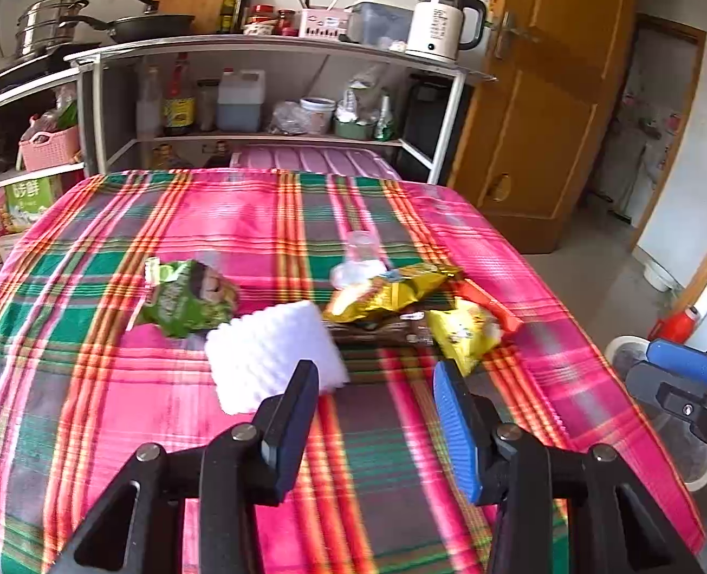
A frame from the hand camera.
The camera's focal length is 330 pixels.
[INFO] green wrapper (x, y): (185, 300)
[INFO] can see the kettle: Yep.
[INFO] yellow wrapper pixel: (461, 330)
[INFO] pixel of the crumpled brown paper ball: Not in this picture.
